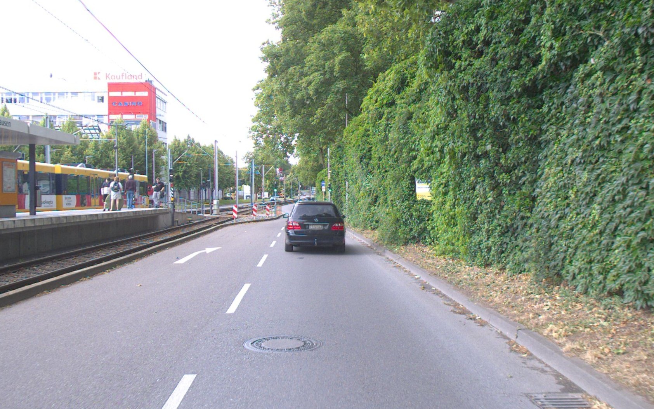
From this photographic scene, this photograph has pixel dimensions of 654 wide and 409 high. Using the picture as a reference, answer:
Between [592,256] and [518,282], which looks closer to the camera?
[592,256]

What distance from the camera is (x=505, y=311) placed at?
8.07 meters

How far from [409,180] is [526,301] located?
30.9 feet

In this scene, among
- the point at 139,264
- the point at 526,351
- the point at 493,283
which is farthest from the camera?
the point at 139,264

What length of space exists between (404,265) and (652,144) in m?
8.74

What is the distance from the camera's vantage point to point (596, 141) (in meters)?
7.71

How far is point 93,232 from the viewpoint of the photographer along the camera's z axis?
78.5 ft

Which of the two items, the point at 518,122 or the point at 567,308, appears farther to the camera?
the point at 518,122

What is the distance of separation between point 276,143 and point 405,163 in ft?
108

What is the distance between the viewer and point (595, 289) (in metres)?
7.86

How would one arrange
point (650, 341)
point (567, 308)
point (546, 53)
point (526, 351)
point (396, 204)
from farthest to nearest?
point (396, 204) > point (546, 53) > point (567, 308) > point (526, 351) > point (650, 341)

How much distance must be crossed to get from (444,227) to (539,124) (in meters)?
5.17

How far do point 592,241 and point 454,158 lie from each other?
500 centimetres

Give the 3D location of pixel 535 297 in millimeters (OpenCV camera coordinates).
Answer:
(2823, 1202, 8550)

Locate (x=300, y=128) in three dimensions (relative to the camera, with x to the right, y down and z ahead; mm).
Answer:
(-1899, -5208, 44974)

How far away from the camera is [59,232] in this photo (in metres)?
20.6

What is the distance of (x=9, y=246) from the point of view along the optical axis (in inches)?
672

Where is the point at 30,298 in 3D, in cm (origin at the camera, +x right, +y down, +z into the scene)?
(-448, 135, 946)

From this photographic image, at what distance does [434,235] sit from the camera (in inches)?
648

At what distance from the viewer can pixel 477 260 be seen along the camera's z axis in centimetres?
1198

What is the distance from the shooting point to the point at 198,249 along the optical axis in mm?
19233

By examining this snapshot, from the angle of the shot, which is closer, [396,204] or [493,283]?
[493,283]

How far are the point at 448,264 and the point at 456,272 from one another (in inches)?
60.7
